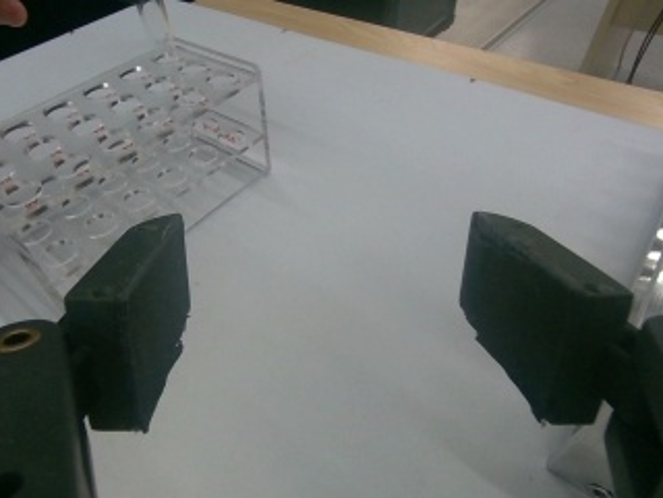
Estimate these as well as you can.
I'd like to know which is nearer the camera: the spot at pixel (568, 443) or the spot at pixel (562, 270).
spot at pixel (562, 270)
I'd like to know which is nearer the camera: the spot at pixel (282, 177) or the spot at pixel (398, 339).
spot at pixel (398, 339)
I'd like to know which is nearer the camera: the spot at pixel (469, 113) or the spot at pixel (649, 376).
spot at pixel (649, 376)
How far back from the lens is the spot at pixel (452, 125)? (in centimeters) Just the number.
33.7
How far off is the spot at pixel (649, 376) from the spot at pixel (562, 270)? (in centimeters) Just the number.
2.0
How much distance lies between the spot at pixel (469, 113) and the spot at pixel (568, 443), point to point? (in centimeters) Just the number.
25.0
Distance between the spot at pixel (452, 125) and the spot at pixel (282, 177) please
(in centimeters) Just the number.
13.4
